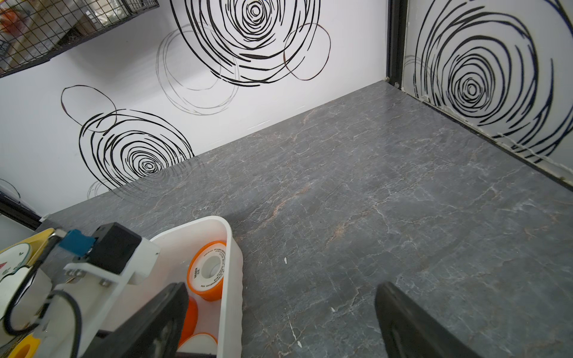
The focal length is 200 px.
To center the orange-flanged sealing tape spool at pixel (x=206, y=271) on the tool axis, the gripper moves 10.7 cm to the left and 14.9 cm down.
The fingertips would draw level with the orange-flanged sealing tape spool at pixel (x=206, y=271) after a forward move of 13.5 cm.
